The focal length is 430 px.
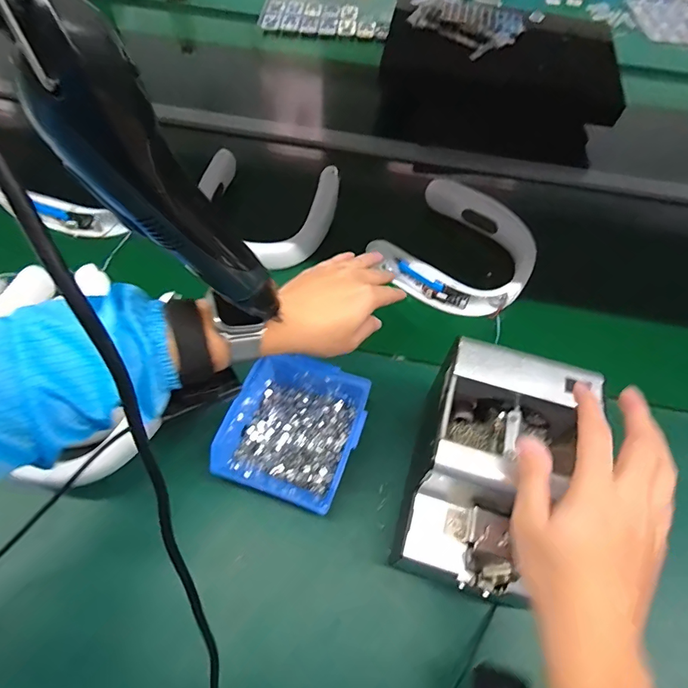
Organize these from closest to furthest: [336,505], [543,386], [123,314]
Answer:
[123,314] < [543,386] < [336,505]

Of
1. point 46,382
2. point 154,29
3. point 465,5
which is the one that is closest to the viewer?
point 46,382

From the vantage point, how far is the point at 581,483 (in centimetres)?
27.1

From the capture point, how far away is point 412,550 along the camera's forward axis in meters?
0.35

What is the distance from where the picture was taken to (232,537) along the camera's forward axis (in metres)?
0.43

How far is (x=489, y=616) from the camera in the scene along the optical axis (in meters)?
0.40

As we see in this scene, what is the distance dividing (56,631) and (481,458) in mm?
429

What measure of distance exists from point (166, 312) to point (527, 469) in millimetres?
276

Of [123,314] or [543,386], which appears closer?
[123,314]

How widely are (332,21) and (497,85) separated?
1.558ft

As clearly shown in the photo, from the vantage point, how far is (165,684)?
41.7 centimetres

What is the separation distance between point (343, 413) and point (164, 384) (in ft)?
0.73

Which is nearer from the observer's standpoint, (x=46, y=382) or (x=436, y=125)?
(x=46, y=382)

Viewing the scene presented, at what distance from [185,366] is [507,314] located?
0.52 meters

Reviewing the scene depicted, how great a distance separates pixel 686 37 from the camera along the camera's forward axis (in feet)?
3.52

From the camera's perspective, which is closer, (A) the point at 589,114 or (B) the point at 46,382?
(B) the point at 46,382

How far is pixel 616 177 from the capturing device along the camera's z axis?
0.83 m

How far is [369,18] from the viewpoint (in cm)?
104.1

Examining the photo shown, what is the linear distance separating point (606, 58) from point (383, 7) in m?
0.59

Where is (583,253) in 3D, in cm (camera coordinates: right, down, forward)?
(48.2, -18.3, 87.3)

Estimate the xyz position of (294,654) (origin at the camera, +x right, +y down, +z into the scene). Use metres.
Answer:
(-0.043, 0.274, 0.382)

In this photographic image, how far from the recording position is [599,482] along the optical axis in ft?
0.88

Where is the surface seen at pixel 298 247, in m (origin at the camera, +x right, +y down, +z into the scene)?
(-0.064, -0.135, 0.604)
